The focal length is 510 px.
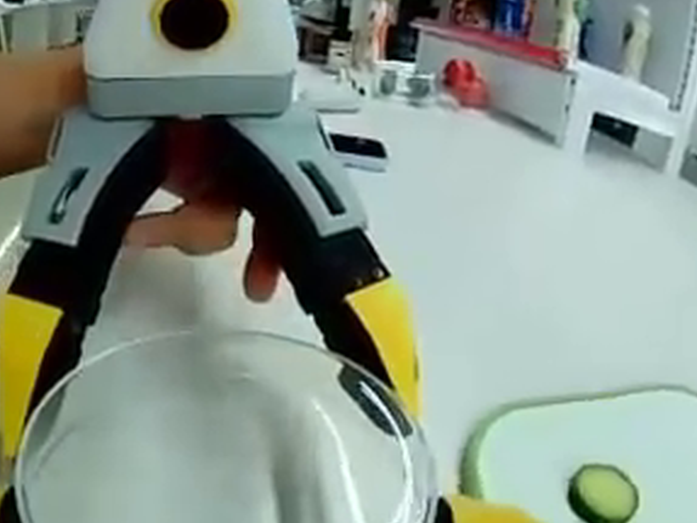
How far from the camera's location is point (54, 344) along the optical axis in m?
0.124

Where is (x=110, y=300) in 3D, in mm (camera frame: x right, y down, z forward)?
(-118, 20, 237)

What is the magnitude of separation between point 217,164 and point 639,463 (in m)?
0.232

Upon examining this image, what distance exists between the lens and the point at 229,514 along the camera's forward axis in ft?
0.439

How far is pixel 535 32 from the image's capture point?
1132 mm

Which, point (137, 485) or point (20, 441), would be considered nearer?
point (20, 441)

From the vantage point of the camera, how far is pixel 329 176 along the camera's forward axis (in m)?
0.185

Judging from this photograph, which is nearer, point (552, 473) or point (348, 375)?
point (348, 375)

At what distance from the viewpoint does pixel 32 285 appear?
128 mm

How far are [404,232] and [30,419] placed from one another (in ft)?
1.006

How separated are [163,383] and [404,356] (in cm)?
7.3

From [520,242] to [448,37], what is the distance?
0.949 m

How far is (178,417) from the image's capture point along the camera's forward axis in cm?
14.5

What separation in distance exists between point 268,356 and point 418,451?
54mm

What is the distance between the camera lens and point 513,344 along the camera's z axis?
27.8cm

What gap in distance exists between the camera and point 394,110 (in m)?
0.850

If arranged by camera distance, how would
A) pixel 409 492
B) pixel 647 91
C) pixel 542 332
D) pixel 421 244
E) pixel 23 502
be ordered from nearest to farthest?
pixel 23 502 → pixel 409 492 → pixel 542 332 → pixel 421 244 → pixel 647 91

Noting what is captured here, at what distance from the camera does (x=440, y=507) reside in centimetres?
11.0

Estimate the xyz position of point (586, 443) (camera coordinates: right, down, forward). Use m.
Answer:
(0.112, 0.080, 0.208)

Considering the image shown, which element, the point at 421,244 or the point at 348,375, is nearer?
the point at 348,375

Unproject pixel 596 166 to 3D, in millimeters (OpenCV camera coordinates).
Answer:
(445, -159, 827)

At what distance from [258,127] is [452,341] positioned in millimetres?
153

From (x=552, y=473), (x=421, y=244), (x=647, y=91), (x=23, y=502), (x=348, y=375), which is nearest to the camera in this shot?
(x=23, y=502)
